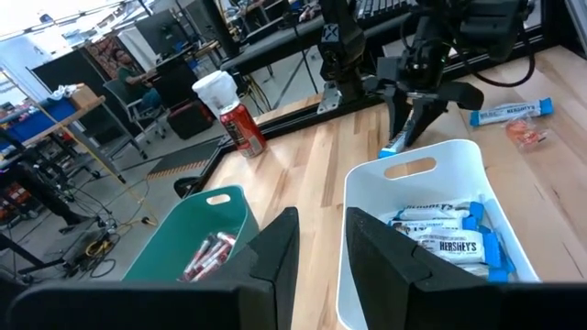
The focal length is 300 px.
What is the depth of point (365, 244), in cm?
8.3
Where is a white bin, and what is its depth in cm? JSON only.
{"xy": [455, 181], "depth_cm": 32.6}
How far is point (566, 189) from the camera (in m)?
0.297
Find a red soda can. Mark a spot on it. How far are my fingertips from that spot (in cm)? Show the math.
Where the fingertips would meet: pixel (323, 219), depth ≈ 11.0 cm
Red soda can: pixel (237, 120), depth ≈ 64.4 cm
Forward = object depth − fingertip depth = 64.4 − 11.0 = 53.4 cm
Right of the fingertips ≈ -13.8 cm
Down from the fingertips ≈ -12.1 cm
Straight-line distance = √(forward² + right² + down²) = √(53.4² + (-13.8)² + (-12.1)²) = 56.5 cm
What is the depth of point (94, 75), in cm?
435.5
